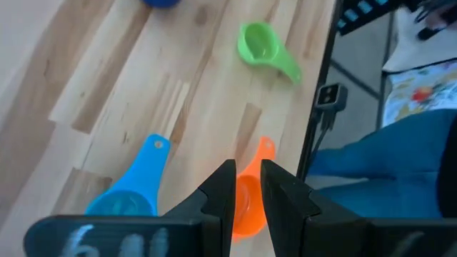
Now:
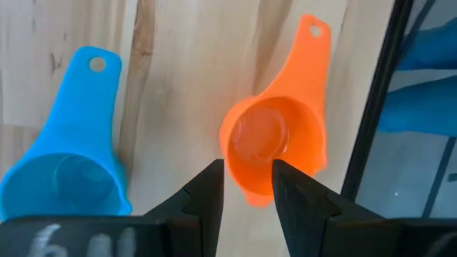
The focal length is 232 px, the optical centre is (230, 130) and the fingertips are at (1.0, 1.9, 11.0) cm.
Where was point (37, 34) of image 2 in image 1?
[123, 122]
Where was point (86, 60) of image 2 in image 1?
[153, 142]
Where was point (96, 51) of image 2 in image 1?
[158, 137]
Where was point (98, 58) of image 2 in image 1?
[159, 141]
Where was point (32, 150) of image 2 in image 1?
[115, 186]
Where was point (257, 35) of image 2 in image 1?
[236, 142]
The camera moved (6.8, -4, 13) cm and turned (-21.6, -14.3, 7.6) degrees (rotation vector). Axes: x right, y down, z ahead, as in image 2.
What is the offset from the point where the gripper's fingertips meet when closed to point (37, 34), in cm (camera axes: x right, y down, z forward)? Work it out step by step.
Same point in image 1: (123, 122)
Lens distortion: small
Corrected for the turn = (123, 122) rotated by (21.6, 14.3, -7.6) degrees = (176, 44)
Shift in x = 176 - 37 = 139 px
Pixels from centre = 176 - 230 = -54 px
Depth = (focal length * move right - pixels from centre * move ahead) / shift = (232 * 6.8 - (-54) * 13) / 139 = (1577.6 - (-702)) / 139 = 2279.6 / 139 = 16.4 cm
Right of the camera ~ -13.8 cm
Down from the camera ~ -6.9 cm
Offset = (right, down, depth) - fingertips = (-13.8, -6.9, 16.4) - (1.0, 1.9, 11.0) = (-14.8, -8.8, 5.4) cm
If I closed now, would that point be between the fingertips? no
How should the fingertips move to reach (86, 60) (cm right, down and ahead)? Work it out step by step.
Same point in image 1: (153, 142)
Lens distortion: small
Corrected for the turn = (153, 142) rotated by (21.6, 14.3, -7.6) degrees = (208, 60)
Shift in x = 208 - 86 = 122 px
Pixels from centre = 208 - 230 = -22 px
Depth = (focal length * move right - pixels from centre * move ahead) / shift = (232 * 6.8 - (-22) * 13) / 122 = (1577.6 - (-286)) / 122 = 1863.6 / 122 = 15.3 cm
Right of the camera = (x - centre x) * depth / focal length = (86 - 230) * 15.3 / 232 = -9.5 cm
Down from the camera = (y - centre y) * depth / focal length = (60 - 130) * 15.3 / 232 = -4.6 cm
Offset = (right, down, depth) - fingertips = (-9.5, -4.6, 15.3) - (1.0, 1.9, 11.0) = (-10.5, -6.5, 4.3) cm
If I closed now, would that point be between the fingertips? no
